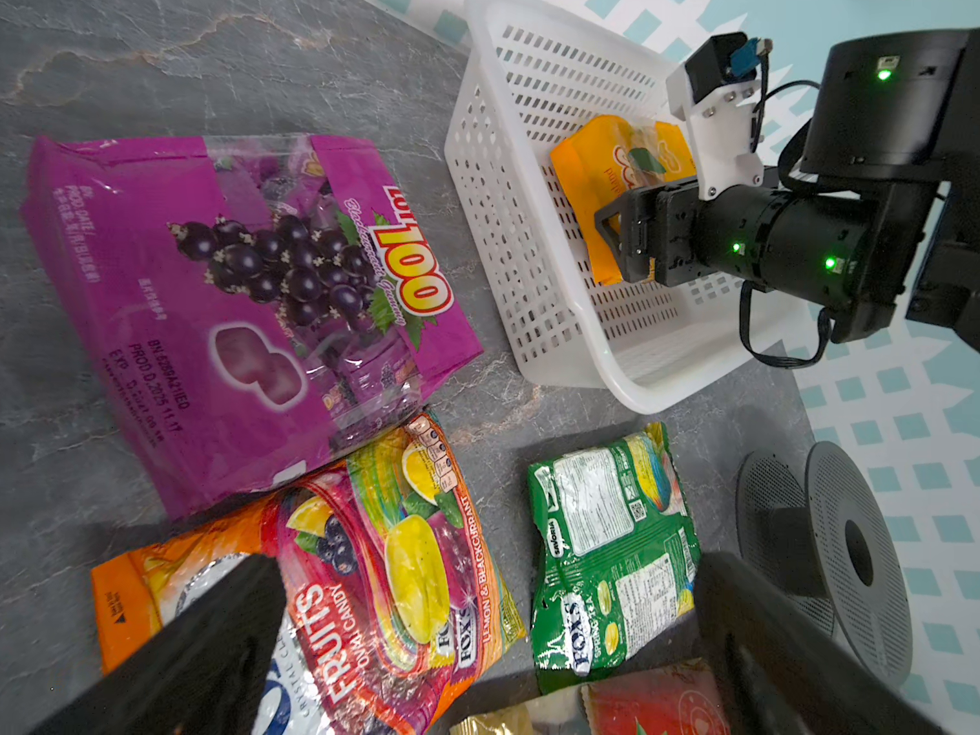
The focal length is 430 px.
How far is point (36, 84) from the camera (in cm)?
20.7
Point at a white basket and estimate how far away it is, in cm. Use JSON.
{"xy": [637, 335], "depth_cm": 42.2}
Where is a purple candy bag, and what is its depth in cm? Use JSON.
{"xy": [241, 264], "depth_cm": 18.0}
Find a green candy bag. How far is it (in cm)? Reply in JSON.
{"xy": [612, 518], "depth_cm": 30.6}
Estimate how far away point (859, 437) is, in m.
0.634
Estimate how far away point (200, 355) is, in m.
0.158
